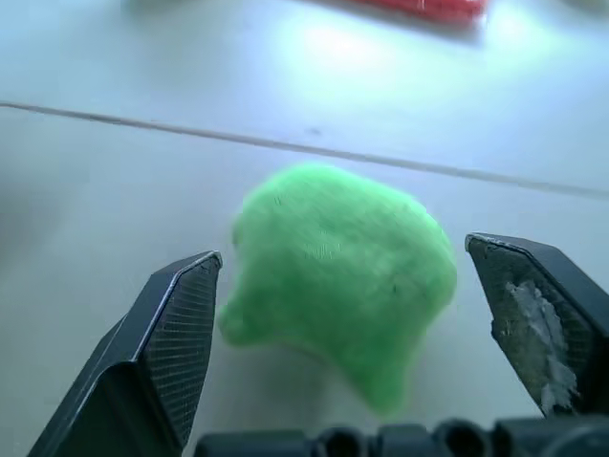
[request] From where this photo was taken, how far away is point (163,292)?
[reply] Looks like 7.3 cm.
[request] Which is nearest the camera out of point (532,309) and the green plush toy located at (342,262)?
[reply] That's point (532,309).
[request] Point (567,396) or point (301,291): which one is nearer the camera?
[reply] Point (567,396) is closer to the camera.
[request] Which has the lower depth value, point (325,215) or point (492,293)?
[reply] I'd say point (492,293).
